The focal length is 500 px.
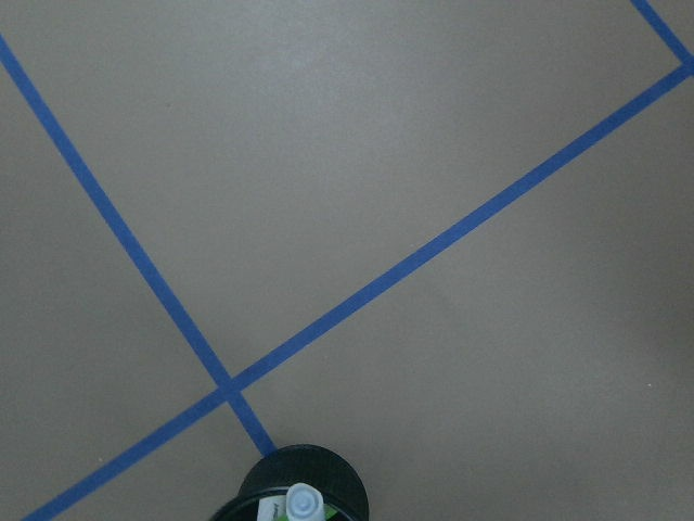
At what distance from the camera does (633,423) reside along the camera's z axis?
12.45 inches

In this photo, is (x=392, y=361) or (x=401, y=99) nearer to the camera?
(x=392, y=361)

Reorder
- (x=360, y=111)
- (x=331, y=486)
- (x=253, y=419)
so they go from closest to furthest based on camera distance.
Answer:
1. (x=331, y=486)
2. (x=253, y=419)
3. (x=360, y=111)

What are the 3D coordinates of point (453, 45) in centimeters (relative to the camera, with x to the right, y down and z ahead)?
(7.4, -14.9, 34.9)

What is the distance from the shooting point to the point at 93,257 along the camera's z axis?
1.055 feet

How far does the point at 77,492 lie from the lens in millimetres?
301

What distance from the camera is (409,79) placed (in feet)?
1.129

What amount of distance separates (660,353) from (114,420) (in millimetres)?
349

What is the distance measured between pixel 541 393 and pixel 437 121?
0.626ft

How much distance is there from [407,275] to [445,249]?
0.031 metres

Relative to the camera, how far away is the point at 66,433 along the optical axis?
30.6cm

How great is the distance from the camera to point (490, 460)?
0.311m

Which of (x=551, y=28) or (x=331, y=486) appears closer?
(x=331, y=486)

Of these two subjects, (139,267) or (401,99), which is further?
(401,99)

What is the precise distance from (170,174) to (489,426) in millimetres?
262

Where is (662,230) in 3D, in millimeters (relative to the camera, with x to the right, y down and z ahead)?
(211, -19, 334)

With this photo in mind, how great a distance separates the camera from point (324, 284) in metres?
0.323

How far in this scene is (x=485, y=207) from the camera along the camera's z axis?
0.332m

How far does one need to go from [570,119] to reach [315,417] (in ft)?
0.861

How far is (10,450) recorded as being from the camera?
0.304m

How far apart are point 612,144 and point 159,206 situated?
0.307m

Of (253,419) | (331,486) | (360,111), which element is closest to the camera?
(331,486)

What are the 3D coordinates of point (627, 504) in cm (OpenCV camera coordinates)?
(17.4, 15.2, 30.9)
